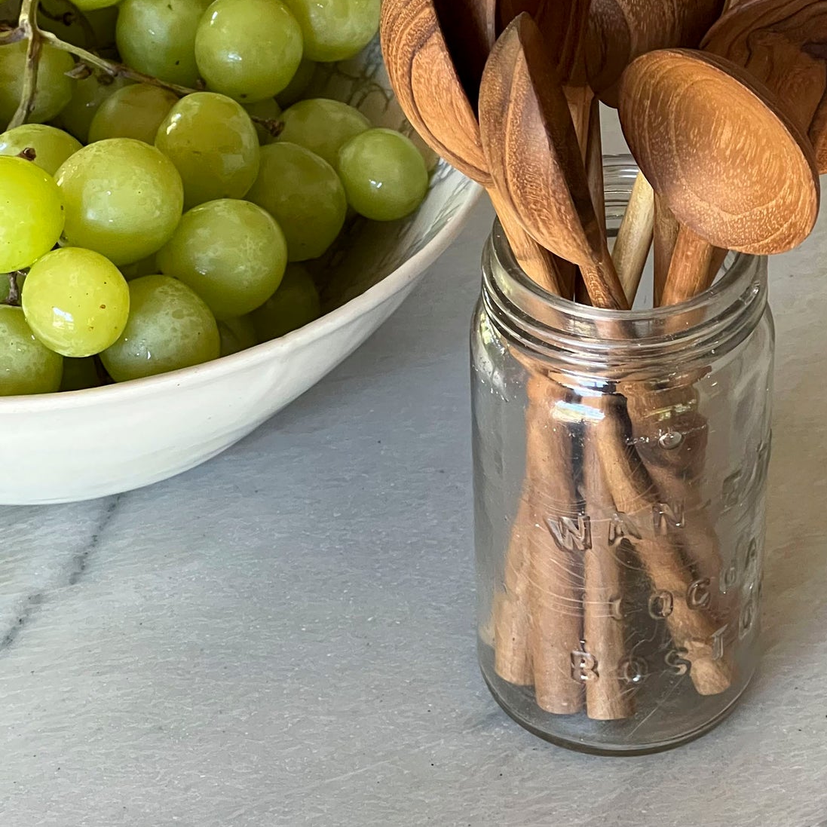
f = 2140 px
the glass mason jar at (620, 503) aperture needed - 6.2 centimeters
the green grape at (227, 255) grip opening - 2.7 centimeters
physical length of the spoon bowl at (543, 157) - 5.3 centimeters
